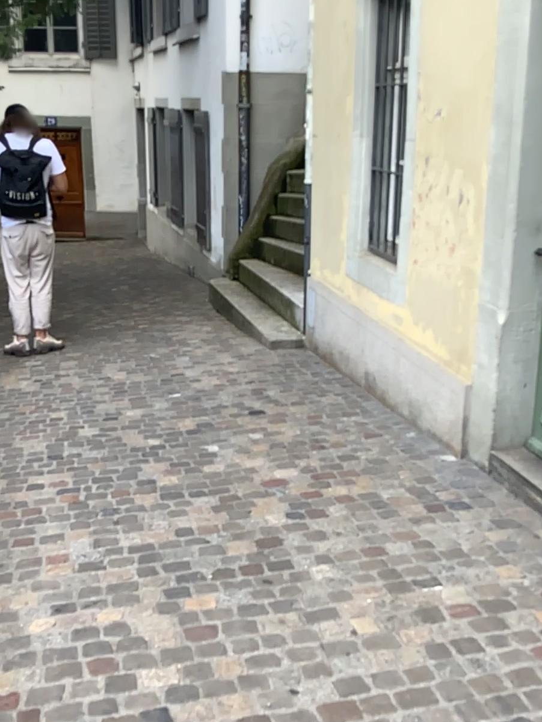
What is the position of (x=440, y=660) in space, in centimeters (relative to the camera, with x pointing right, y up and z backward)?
(46, -82, -259)

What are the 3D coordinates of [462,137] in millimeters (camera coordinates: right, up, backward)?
(825, 963, -4170)

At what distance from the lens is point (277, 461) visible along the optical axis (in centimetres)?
426

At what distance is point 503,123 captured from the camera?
381 centimetres

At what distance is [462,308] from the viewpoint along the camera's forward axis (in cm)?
418

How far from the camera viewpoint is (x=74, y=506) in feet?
12.6

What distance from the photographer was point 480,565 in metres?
3.17

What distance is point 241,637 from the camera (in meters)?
2.75

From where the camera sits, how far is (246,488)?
395cm

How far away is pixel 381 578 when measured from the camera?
3.10 meters

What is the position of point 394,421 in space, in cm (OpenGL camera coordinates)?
(63, -31, -481)

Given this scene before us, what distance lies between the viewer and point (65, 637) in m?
2.80
